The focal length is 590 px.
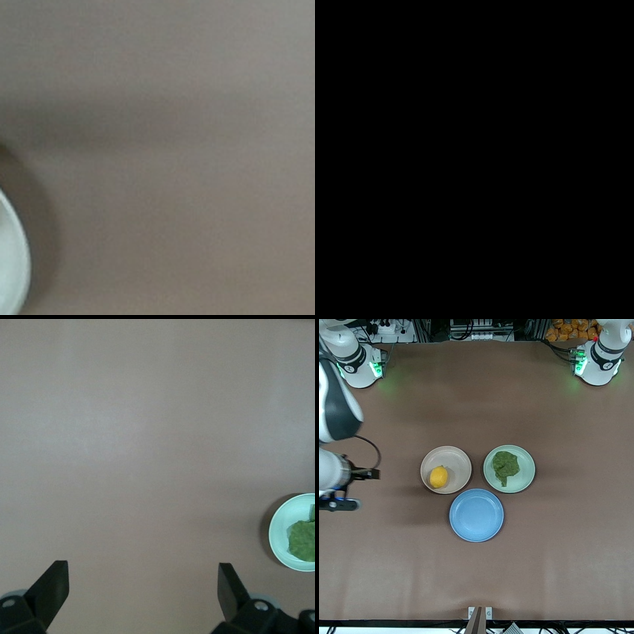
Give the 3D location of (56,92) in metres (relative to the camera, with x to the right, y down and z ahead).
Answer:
(-0.066, -0.043, 0.409)

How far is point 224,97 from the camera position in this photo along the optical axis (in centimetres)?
39.9

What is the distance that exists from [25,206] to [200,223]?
5.07 inches

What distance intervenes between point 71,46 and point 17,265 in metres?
0.17

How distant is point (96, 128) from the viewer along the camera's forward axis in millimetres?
417

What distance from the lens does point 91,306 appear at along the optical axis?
0.48 metres

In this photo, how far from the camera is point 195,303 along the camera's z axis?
0.47m

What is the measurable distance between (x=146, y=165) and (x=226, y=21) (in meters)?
0.12

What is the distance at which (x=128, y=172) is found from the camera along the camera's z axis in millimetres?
429

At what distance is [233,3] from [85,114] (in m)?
0.13

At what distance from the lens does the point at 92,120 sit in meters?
0.41

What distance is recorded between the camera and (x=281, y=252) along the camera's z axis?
1.470 feet

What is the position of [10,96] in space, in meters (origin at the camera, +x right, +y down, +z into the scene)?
(-0.097, -0.041, 0.412)

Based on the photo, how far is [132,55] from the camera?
0.39 meters

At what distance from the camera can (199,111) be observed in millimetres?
405

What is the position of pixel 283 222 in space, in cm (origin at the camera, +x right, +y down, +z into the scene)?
(9.6, 4.9, 43.7)
